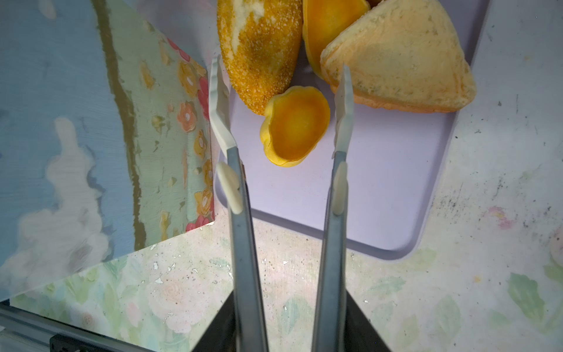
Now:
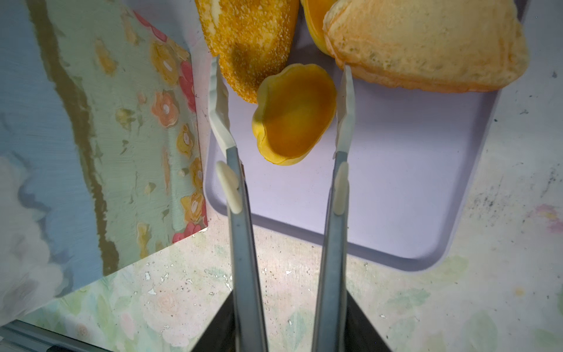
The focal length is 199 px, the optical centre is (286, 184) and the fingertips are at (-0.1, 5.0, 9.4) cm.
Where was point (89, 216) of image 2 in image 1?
[129, 199]
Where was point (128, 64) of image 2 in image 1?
[162, 80]
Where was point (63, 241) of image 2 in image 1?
[111, 217]
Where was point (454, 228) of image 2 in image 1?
[424, 224]
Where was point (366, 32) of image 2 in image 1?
[353, 65]
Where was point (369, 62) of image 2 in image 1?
[357, 88]
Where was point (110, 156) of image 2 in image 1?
[146, 153]
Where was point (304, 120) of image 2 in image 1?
[302, 130]
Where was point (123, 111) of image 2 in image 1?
[157, 117]
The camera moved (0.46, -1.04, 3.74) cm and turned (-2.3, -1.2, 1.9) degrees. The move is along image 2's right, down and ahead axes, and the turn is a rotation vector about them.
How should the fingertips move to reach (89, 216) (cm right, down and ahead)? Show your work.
Match in image 1: (129, 199)
Lens distortion: small
Corrected for the turn = (129, 199) rotated by (2.3, 1.2, -1.9) degrees = (136, 196)
Shift in x = 136 - 89 = 47 px
Pixels from centre = 136 - 286 = -150 px
Depth = (focal length · move right - pixels from centre · move ahead) / shift = (199 · 0.46 - (-150) · 3.74) / 47 = (91.54 - (-561)) / 47 = 652.54 / 47 = 13.9 cm
Right of the camera ≈ -13.9 cm
Down from the camera ≈ 2.1 cm
From the fingertips = (right, down, depth) - fingertips = (-13.9, 2.1, 13.9) - (-0.1, 5.0, 9.4) = (-13.8, -2.9, 4.5) cm
If I closed now, would that point be between the fingertips? no
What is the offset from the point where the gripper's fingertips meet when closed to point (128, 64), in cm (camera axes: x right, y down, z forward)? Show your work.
Match in image 1: (162, 80)
Lens distortion: small
Corrected for the turn = (162, 80) rotated by (2.3, 1.2, -1.9) degrees = (162, 75)
Shift in x = 162 - 128 = 34 px
Pixels from centre = 162 - 286 = -124 px
Depth = (focal length · move right - pixels from centre · move ahead) / shift = (199 · 0.46 - (-124) · 3.74) / 34 = (91.54 - (-463.76)) / 34 = 555.3 / 34 = 16.3 cm
Right of the camera ≈ -13.0 cm
Down from the camera ≈ -9.2 cm
From the fingertips = (right, down, depth) - fingertips = (-13.0, -9.2, 16.3) - (-0.1, 5.0, 9.4) = (-12.9, -14.2, 6.9) cm
If I closed now, would that point be between the fingertips? no
